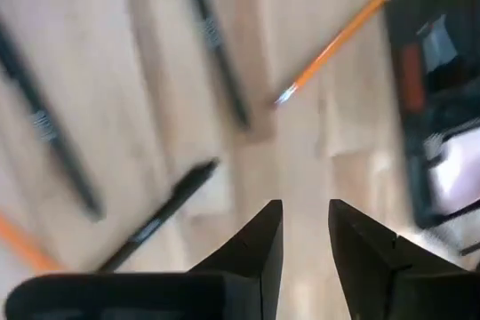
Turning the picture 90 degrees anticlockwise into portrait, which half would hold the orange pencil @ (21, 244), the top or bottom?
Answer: bottom
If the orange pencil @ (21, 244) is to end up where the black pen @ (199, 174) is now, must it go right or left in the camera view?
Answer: right
